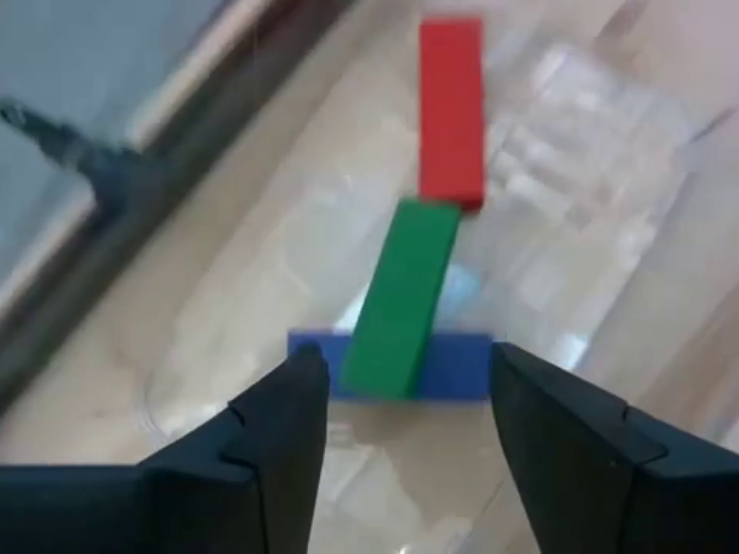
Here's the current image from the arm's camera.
Depth of the blue bar @ [458, 367] from the viewer (millimeters)?
=> I'd estimate 174 mm.
Depth of the surface at [259, 359] from the viewer (millimeters)?
=> I'd estimate 204 mm.
Depth of the surface at [696, 97] from the viewer (millimeters)?
=> I'd estimate 198 mm.
Depth of the red bar @ [451, 106] from the viewer (millimeters)?
=> I'd estimate 191 mm.
Depth of the glossy green bar @ [401, 296] from the viewer (millimeters)?
=> I'd estimate 171 mm.
Depth of the surface at [250, 290] from the viewer (millimeters)?
=> I'd estimate 209 mm.
If you measured straight from the red bar @ [451, 106] to the glossy green bar @ [401, 296] with a ruler, what would you get (millimeters)?
=> ~77 mm
